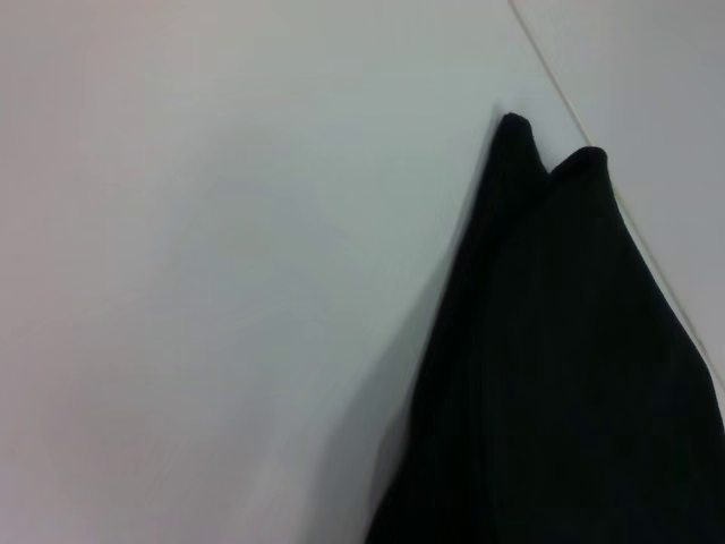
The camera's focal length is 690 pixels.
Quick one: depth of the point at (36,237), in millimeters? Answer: 135 mm
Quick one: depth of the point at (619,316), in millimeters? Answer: 346 mm
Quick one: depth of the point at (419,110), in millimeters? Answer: 247 mm
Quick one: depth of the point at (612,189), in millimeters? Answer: 360 mm
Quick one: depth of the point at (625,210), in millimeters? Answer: 392 mm
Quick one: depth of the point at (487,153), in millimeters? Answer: 279 mm
